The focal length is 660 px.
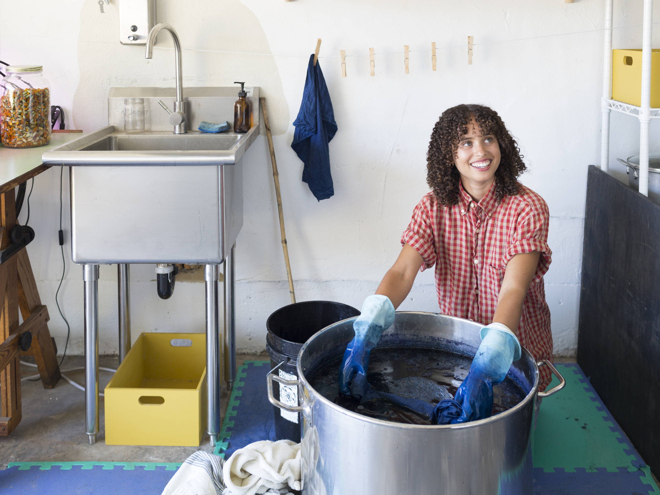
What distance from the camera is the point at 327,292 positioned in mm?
3215

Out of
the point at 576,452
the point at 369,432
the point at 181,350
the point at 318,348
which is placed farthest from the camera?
the point at 181,350

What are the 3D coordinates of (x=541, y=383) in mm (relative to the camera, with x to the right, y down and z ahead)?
(686, 442, 2145)

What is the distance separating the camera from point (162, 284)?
267 centimetres

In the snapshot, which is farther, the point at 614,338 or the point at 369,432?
the point at 614,338

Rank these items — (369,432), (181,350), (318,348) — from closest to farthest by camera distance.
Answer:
1. (369,432)
2. (318,348)
3. (181,350)

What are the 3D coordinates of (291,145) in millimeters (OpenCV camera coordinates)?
(-168, -451, 2925)

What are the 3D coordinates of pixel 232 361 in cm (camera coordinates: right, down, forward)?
(-44, 51, 298)

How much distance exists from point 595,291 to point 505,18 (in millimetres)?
1258

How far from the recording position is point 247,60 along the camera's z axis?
9.61ft

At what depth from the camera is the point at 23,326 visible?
2.55 metres

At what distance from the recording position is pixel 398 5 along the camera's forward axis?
2866 millimetres

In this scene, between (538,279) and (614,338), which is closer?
(538,279)

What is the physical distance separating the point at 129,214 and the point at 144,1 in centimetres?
106

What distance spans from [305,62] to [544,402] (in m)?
1.79

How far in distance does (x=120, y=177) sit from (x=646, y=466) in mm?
2100

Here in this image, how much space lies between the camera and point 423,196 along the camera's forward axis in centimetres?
256

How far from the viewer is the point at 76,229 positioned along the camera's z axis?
2294mm

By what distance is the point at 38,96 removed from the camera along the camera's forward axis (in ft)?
8.46

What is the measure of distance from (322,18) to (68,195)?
1.42 metres

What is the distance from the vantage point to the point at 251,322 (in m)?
3.26

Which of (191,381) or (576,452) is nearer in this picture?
(576,452)

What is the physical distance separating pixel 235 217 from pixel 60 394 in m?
1.15
